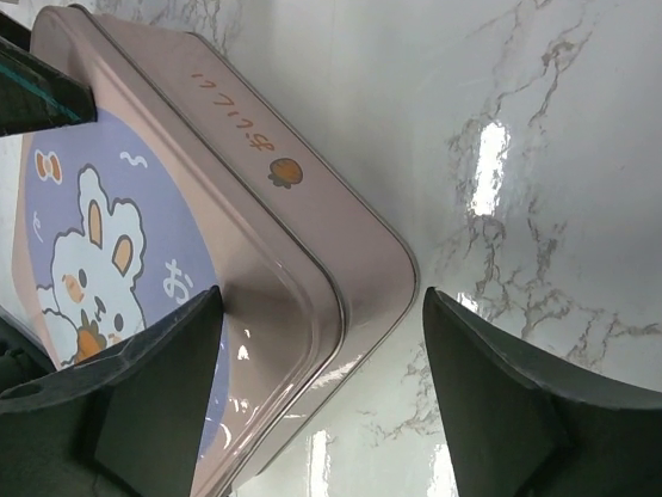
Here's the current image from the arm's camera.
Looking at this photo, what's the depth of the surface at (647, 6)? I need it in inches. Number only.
4.7
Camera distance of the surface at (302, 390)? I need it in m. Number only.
0.148
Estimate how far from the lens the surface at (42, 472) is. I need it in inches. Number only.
2.3
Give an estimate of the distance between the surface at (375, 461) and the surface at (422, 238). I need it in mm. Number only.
104
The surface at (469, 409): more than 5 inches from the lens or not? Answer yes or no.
No.
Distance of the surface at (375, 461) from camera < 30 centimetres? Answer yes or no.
Yes.
